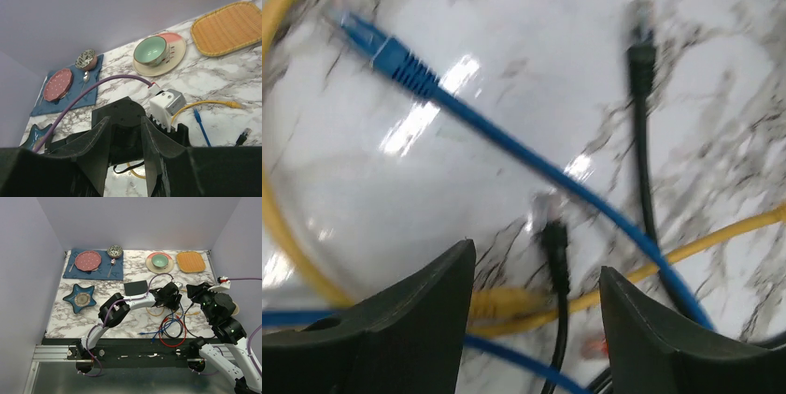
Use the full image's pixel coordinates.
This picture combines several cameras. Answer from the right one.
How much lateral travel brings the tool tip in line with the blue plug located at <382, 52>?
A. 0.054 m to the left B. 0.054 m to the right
A
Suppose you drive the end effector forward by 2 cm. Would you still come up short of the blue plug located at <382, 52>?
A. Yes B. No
A
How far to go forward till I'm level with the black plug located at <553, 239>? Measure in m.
0.021 m.
